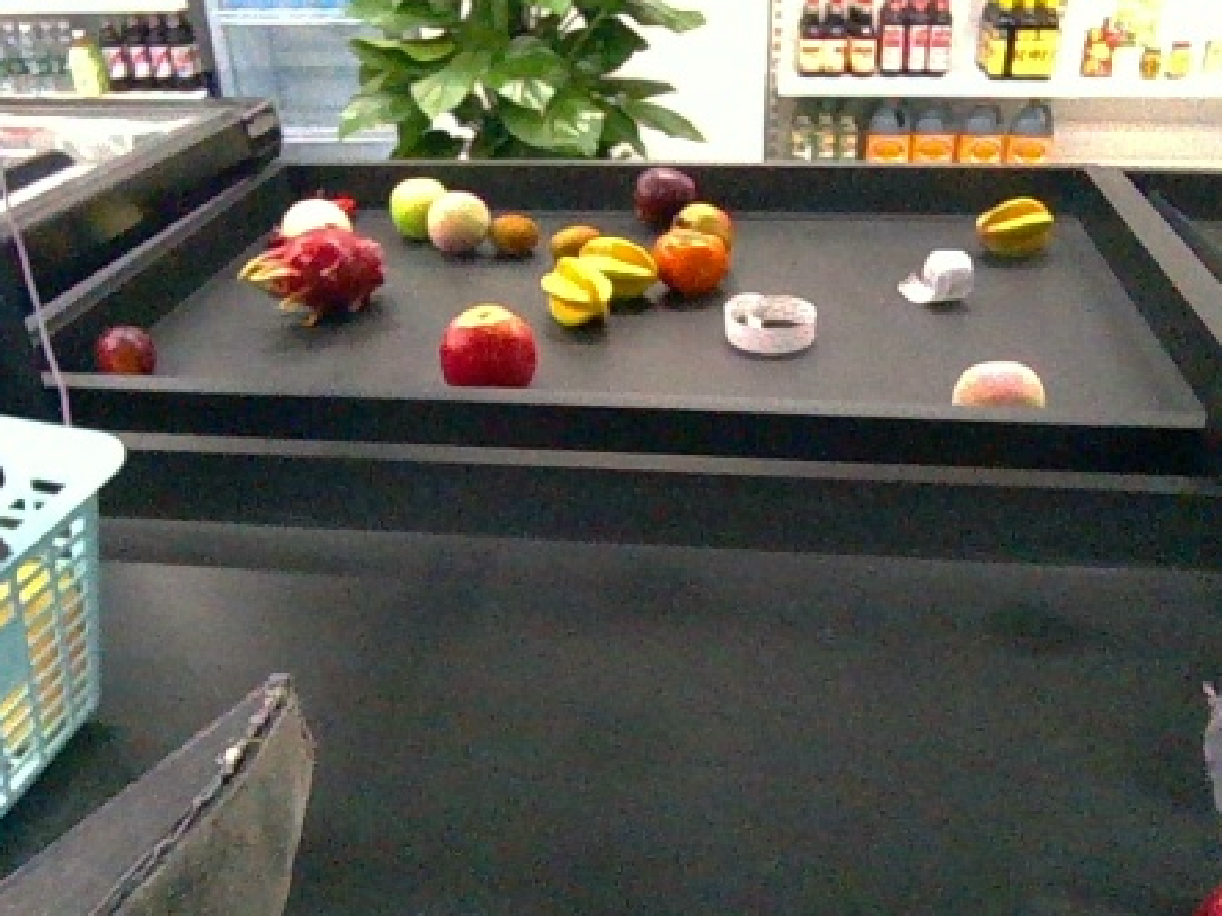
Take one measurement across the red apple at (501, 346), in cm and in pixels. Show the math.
True size ≈ 8.8 cm
Opposite edges: (442, 346), (536, 346)
Apparent size = 536 − 442 = 94 px
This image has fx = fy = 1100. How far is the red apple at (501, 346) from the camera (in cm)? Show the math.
Depth = focal length × true size ÷ apparent size = 1100 × 8.8 ÷ 94 = 103.0 cm
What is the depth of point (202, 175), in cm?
145.6
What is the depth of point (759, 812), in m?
0.628
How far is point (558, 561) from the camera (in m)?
0.833
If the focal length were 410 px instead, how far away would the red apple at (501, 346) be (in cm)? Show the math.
Depth = focal length × true size ÷ apparent size = 410 × 8.8 ÷ 94 = 38.4 cm
